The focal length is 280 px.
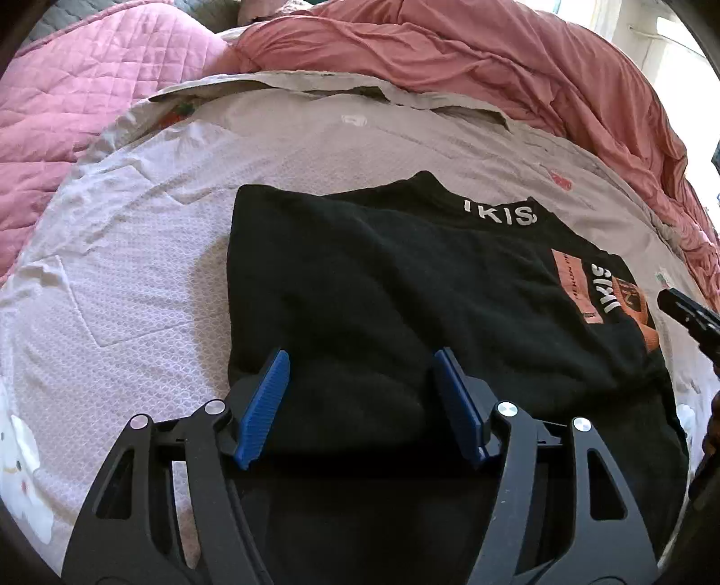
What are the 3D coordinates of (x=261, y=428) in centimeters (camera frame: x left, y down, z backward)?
(3.1, 4.4, -7.5)

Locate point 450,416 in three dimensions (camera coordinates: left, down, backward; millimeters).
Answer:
(-32, 45, -86)

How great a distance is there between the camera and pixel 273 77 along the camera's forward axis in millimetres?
302

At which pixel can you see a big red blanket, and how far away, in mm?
(473, 77), 387 mm

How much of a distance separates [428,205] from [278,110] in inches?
9.74

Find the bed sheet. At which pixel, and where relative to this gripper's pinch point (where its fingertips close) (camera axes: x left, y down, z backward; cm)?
(135, 279), offset (15.1, -4.0, -1.2)

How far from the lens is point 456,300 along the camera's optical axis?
134 mm

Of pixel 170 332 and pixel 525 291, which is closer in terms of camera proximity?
pixel 170 332

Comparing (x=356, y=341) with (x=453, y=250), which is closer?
(x=356, y=341)

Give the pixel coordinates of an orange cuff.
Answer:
(641,311)

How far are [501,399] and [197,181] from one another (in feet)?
0.900

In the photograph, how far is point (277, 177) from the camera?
0.722 feet

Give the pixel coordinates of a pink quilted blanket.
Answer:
(90, 90)

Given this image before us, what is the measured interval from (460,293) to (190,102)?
1.421ft

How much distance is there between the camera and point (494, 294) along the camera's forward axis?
0.150 m

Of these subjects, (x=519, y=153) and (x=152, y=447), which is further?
(x=519, y=153)

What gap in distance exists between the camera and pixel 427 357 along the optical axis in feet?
0.366

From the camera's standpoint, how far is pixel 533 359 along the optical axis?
119 mm

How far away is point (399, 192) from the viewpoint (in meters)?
0.208

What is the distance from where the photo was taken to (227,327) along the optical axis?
137 millimetres

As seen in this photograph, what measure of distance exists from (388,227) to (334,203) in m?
0.037
